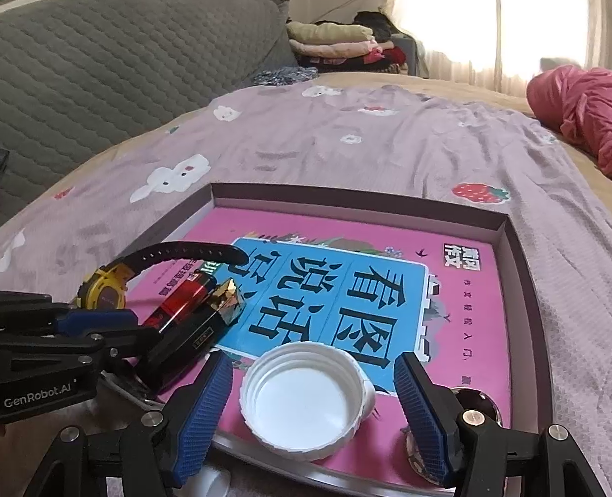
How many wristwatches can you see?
I can see one wristwatch.
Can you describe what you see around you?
I see a shallow tray on a bed with a pale patterned sheet, and in it are a pink and blue printed cover with Chinese characters, a round white lid and a few small items. A second gripper reaches in from the left, near a watch with a black strap. Folded fabrics are piled in the background near a bright curtained window.
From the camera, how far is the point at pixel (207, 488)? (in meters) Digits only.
0.100
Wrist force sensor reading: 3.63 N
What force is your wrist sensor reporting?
3.63 N
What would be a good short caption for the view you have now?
Two grippers at a tray on a bed
